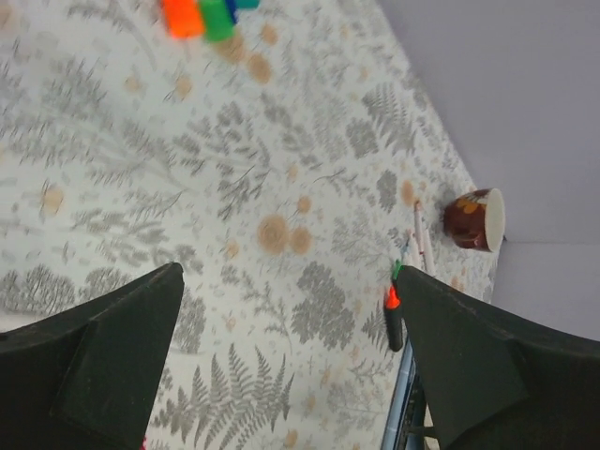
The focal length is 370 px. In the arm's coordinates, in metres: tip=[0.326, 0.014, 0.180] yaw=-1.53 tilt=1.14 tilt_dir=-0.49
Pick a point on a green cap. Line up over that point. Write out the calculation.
Green cap: at (217, 28)
Where the gripper would land: (120, 257)
Error right in the picture: about 0.066 m
Error up in the picture: about 0.185 m
Picture right, in the arm's axes = (cos(yaw), sin(yaw)) = (cos(-1.53), sin(-1.53)) = (0.041, -0.999)
Picture up, in the arm's axes = (-sin(yaw), cos(yaw)) = (0.999, 0.041)
Move = error right * picture right + error up * picture up = 0.066 * (0.041, -0.999) + 0.185 * (0.999, 0.041) = (0.188, -0.058) m
Goal = tip + move = (0.326, 0.014) + (0.188, -0.058) = (0.514, -0.044) m
Distance to move = sqrt(0.188^2 + (-0.058)^2) = 0.197 m
Already lined up (within 0.02 m)? 0.197 >= 0.02, so no
